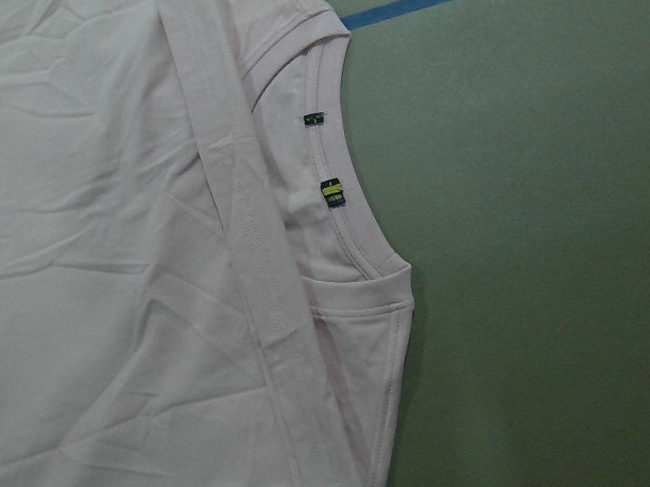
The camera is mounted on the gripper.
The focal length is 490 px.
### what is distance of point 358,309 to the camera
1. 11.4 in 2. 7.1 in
1. 11.4 in

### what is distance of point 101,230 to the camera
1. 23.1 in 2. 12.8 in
2. 12.8 in

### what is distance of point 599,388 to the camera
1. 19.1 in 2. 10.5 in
2. 10.5 in

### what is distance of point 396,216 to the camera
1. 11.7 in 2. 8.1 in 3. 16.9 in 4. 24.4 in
1. 11.7 in

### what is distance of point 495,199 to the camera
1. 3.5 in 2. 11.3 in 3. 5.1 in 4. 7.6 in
2. 11.3 in

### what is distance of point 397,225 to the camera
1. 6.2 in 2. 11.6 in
2. 11.6 in

